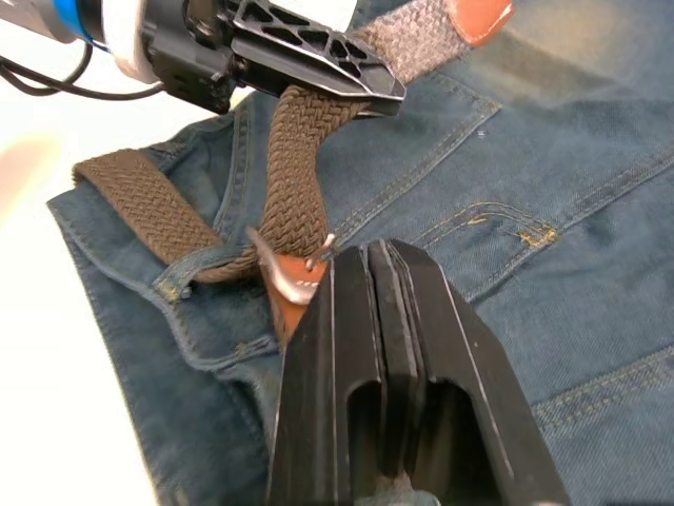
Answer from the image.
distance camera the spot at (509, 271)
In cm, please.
18.7

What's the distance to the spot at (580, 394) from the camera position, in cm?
15.4

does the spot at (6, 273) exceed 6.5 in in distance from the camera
yep

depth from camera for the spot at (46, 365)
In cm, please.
19.6

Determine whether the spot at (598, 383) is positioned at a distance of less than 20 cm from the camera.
yep

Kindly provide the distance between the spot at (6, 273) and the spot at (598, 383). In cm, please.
30.2

